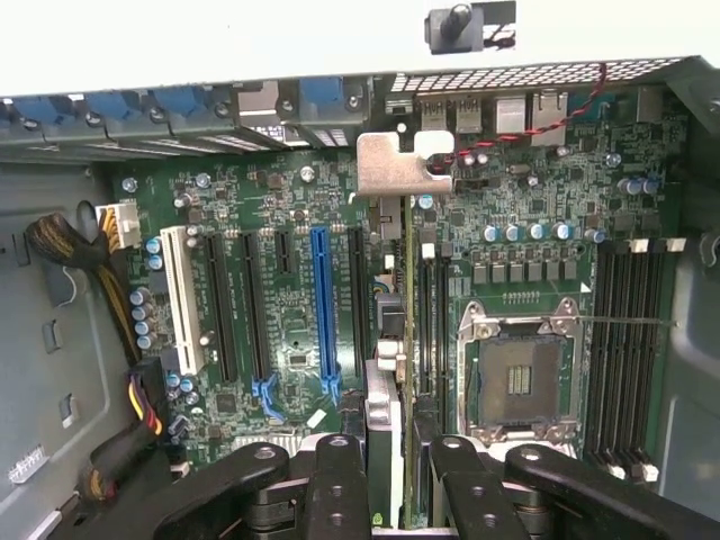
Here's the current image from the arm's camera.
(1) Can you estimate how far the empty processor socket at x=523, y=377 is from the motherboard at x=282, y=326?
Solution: ~15.0 centimeters
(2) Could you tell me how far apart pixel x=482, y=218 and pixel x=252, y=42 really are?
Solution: ~18.4 centimeters
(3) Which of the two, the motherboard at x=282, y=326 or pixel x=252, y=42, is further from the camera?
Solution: the motherboard at x=282, y=326
